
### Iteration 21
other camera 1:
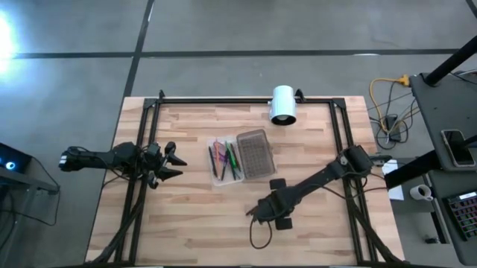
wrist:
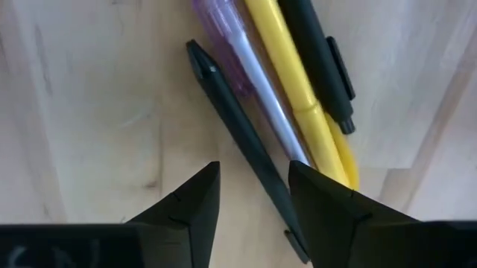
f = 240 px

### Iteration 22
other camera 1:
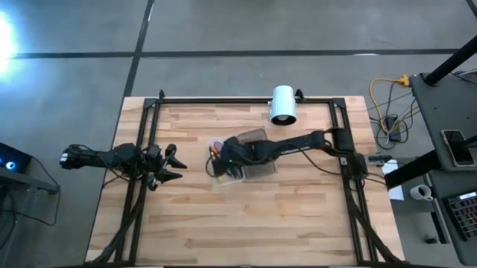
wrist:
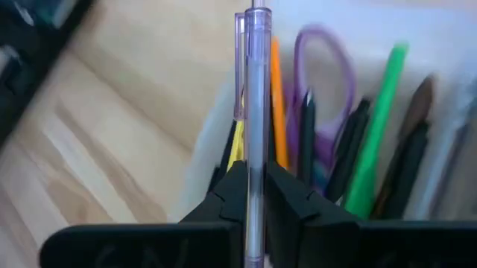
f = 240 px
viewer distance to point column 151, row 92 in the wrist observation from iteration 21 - 4 inches
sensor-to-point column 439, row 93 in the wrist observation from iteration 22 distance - 6 inches

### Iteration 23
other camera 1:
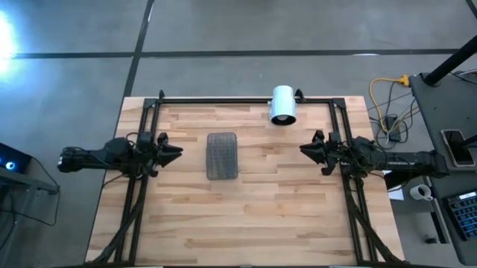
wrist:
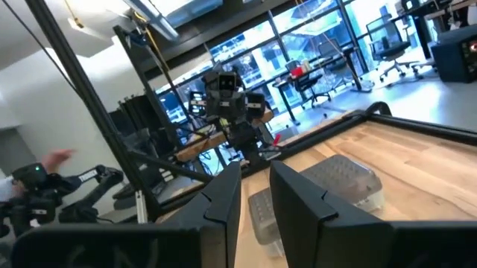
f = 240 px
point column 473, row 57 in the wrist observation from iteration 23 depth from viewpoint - 110 inches
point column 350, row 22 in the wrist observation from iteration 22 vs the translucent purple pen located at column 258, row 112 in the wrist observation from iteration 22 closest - the translucent purple pen located at column 258, row 112 in the wrist observation from iteration 22
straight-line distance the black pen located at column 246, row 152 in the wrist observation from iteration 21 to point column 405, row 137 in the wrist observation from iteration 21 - 3 inches
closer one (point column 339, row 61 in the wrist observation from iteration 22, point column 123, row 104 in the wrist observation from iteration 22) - point column 339, row 61 in the wrist observation from iteration 22
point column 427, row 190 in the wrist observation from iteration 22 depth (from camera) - 5 inches
